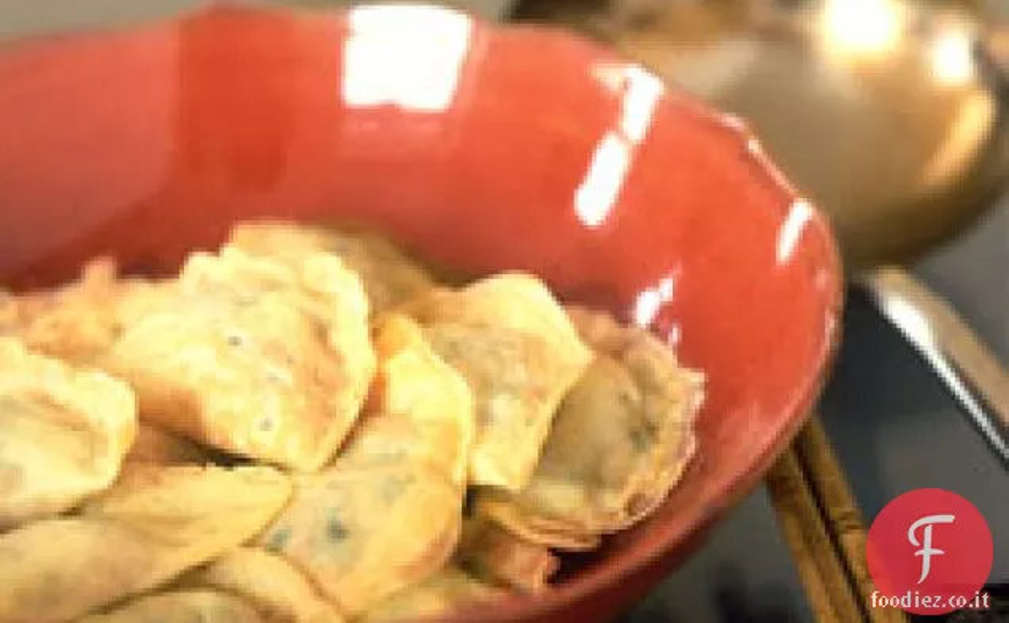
What's the length of the vector from the spot at (816, 328) to the fried dumpling located at (384, 484)? 12.7 cm
How far from the camera would you say the fried dumpling located at (384, 484) is? 53.9 cm
is the camera less than 30 cm away from the spot at (816, 328)
True or false? False
More than 90 cm between the camera and the spot at (571, 292)? True or false? False
The spot at (470, 121) or the spot at (356, 465), which one's closer? The spot at (356, 465)
The spot at (356, 465) to the spot at (571, 292), how far? 13.6 cm
